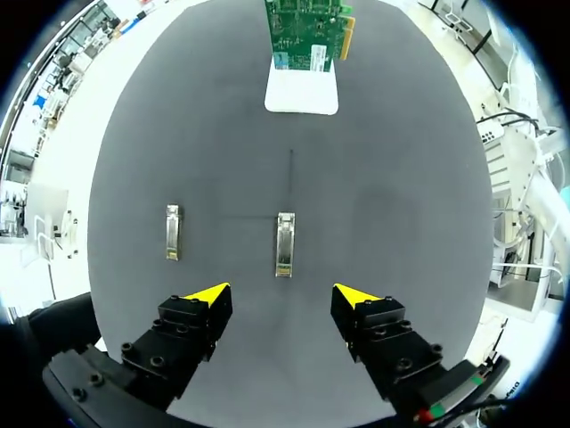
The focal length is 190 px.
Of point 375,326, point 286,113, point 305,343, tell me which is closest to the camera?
point 375,326

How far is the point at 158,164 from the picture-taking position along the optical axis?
18.3 cm

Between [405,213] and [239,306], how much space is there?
19.4cm

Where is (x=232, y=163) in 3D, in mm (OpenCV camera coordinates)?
(-55, -54, 179)

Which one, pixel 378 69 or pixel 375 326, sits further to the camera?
pixel 378 69

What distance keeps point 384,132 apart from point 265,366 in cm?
29.2

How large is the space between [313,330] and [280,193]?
138 millimetres

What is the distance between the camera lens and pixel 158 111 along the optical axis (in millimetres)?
192

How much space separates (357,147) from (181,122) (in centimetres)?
21.2

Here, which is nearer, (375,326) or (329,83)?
(375,326)

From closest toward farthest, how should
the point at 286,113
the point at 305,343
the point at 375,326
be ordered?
the point at 375,326 → the point at 305,343 → the point at 286,113

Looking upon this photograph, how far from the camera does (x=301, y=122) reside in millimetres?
180

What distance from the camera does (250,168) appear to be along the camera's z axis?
0.581ft

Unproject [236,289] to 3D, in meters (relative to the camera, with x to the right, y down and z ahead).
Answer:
(-0.049, 0.070, 0.168)

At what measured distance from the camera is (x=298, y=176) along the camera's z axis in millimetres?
175

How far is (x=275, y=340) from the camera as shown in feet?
0.528

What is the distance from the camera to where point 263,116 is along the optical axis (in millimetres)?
182

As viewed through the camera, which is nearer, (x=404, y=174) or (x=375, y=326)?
(x=375, y=326)

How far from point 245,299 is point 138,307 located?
16.3 cm

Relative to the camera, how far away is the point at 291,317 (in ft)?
0.535

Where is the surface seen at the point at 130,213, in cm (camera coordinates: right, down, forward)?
(-20.2, -0.4, 18.0)

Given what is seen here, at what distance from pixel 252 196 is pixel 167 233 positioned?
0.100 m

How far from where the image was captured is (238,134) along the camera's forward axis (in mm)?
181
